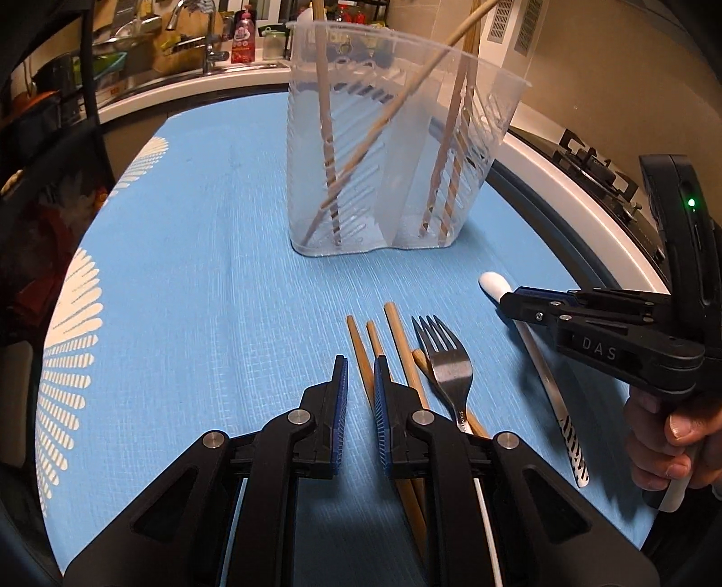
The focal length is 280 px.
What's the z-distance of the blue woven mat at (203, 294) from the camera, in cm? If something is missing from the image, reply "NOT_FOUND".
~15.7 cm
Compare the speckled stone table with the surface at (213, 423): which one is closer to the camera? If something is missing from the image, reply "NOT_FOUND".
NOT_FOUND
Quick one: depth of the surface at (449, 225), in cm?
~20.7 cm
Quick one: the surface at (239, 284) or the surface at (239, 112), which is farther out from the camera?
the surface at (239, 112)
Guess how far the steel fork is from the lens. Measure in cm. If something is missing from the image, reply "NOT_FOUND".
~14.6 cm
